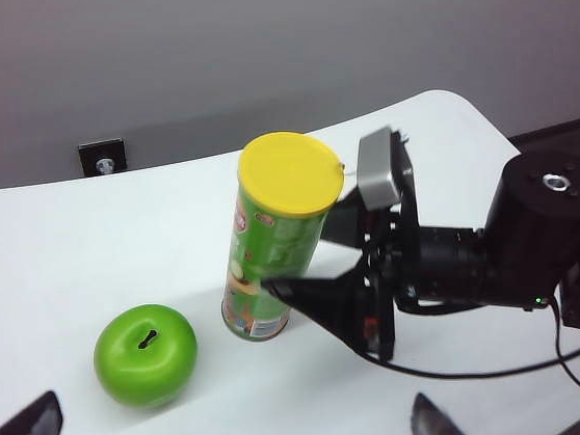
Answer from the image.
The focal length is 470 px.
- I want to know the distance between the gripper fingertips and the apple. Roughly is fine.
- 12 inches
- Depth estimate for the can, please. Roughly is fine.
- 12 inches
